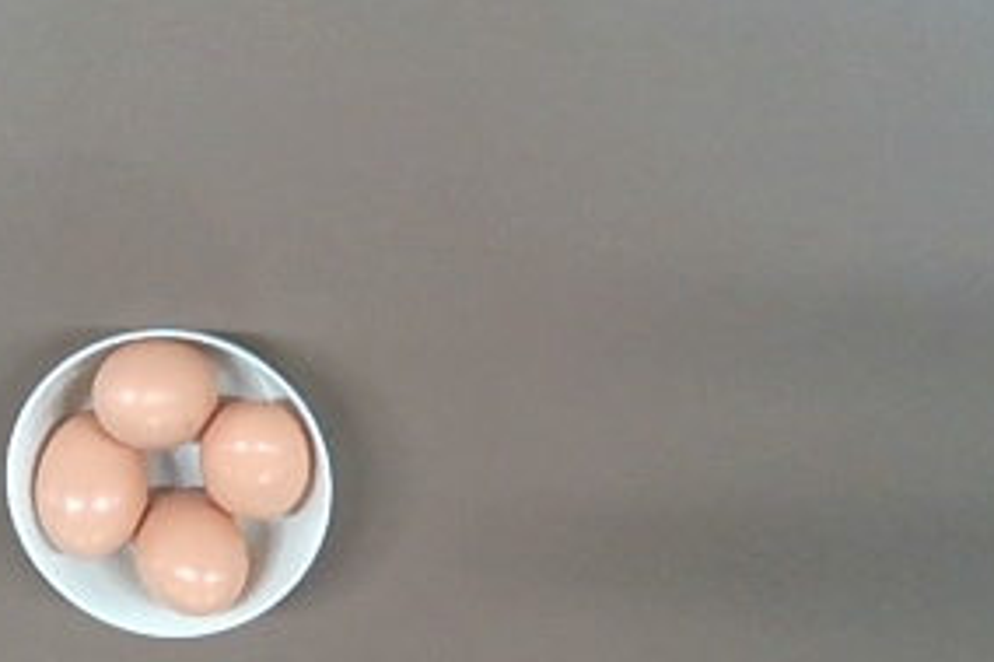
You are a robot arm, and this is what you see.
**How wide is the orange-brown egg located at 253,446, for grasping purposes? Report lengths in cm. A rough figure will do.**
The span of the orange-brown egg located at 253,446 from edge to edge is 4 centimeters.

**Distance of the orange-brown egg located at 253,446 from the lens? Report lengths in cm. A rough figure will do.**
The orange-brown egg located at 253,446 sits 49 centimeters from the camera.

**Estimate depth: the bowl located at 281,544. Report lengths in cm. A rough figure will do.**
From the viewpoint of this photo, the bowl located at 281,544 is 51 centimeters away.

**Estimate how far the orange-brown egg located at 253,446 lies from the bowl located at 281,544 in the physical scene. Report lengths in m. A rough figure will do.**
The straight-line distance between the bowl located at 281,544 and the orange-brown egg located at 253,446 is 0.05 meters.

